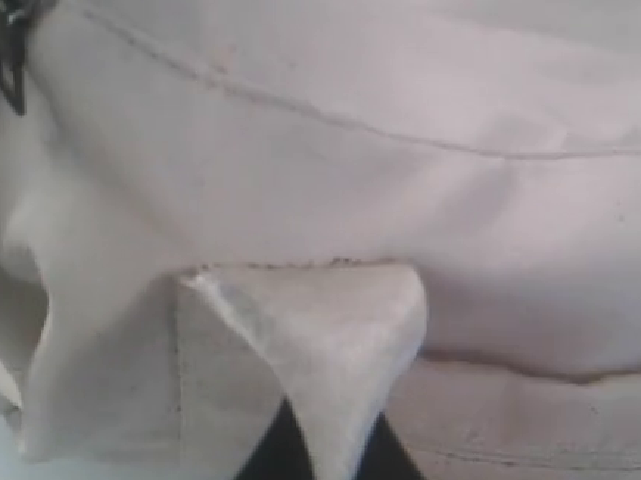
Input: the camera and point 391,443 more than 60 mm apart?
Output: Yes
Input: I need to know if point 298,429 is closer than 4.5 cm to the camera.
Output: No
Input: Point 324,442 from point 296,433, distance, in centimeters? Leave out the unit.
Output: 0.4
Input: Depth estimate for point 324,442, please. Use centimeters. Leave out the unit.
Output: 9.6
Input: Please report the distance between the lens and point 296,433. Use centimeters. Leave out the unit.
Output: 9.8
